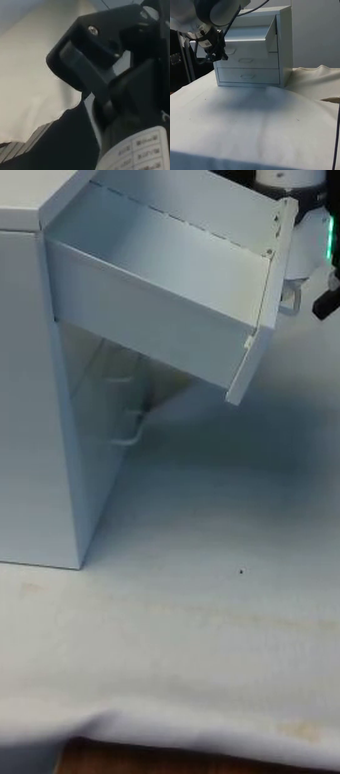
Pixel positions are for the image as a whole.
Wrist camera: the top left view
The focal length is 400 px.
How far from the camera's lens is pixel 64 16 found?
632 mm

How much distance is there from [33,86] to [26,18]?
24.9 cm

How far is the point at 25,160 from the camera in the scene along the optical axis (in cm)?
119.1

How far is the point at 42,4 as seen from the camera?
0.570 metres

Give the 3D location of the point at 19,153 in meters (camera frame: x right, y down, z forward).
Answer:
(-0.187, 0.195, 1.174)

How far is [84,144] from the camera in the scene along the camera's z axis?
121.2 cm

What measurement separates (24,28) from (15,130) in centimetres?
39.9

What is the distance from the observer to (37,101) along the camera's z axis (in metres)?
0.886

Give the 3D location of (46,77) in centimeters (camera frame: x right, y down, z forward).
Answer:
(-7.7, -1.4, 80.6)

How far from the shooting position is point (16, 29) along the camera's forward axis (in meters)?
0.590

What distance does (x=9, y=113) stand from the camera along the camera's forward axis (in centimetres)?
85.0

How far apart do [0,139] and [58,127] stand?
25.0 cm

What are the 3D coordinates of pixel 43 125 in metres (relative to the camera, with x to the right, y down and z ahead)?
(-0.110, 0.107, 1.087)

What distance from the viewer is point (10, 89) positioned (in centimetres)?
75.8

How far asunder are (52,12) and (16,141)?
1.541 ft

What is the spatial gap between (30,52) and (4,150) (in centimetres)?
46.1

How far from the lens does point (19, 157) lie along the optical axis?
46.80 inches
